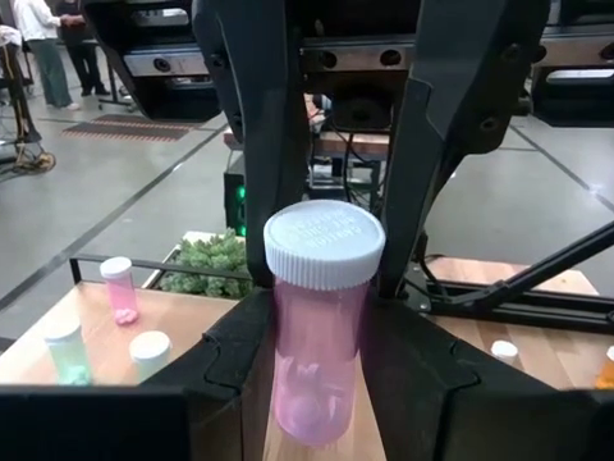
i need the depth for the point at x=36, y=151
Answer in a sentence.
The distance from the camera to the point at x=36, y=151 is 347 cm.
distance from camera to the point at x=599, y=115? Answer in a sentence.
The camera depth at the point at x=599, y=115 is 13 cm.
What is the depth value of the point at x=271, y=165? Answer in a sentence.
The picture puts the point at x=271, y=165 at a depth of 11 cm.
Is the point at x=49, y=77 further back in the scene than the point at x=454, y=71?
Yes
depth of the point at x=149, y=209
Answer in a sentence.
In camera coordinates, the point at x=149, y=209 has a depth of 281 cm.
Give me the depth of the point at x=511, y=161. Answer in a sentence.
From where the picture was taken, the point at x=511, y=161 is about 390 cm away.
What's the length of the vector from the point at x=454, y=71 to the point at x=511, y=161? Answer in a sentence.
The estimated distance from the point at x=511, y=161 to the point at x=454, y=71 is 425 cm.
